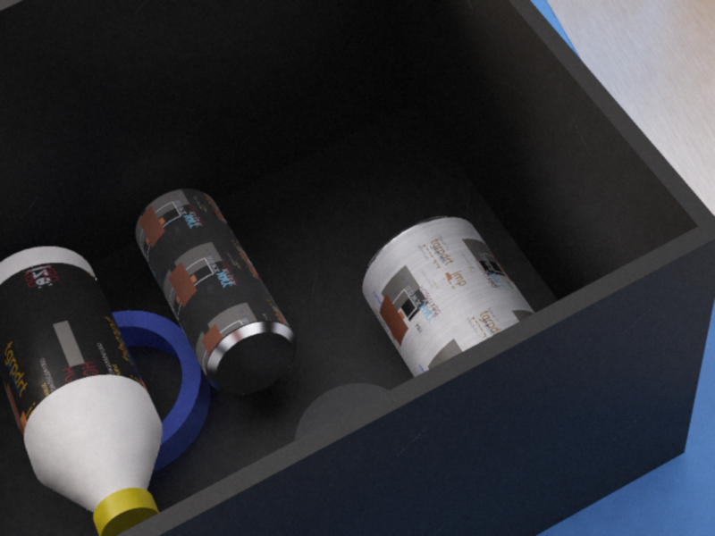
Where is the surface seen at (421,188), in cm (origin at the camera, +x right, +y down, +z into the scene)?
(4.0, -5.0, 80.8)

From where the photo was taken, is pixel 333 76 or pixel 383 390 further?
pixel 333 76

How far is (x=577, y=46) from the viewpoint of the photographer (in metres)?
1.716

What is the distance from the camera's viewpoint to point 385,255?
2.313 feet

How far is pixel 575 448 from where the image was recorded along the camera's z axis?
24.12 inches

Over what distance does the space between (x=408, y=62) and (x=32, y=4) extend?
0.844 ft

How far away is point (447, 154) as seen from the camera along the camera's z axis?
2.689 feet

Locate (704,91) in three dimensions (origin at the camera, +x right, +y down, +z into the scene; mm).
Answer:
(446, -227, 1649)

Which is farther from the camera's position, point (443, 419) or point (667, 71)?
point (667, 71)

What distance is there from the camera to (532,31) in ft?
1.912

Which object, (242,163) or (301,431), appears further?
(242,163)

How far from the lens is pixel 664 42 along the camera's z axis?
1700 mm

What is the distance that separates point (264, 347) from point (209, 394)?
0.237 feet

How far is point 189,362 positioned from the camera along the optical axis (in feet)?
2.419

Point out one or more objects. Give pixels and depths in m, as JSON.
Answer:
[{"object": "can", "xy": [214, 292], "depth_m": 0.705}]

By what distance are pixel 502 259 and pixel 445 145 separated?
93 millimetres

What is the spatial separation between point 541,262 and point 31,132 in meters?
0.297

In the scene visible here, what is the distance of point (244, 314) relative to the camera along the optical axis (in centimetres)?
69.1
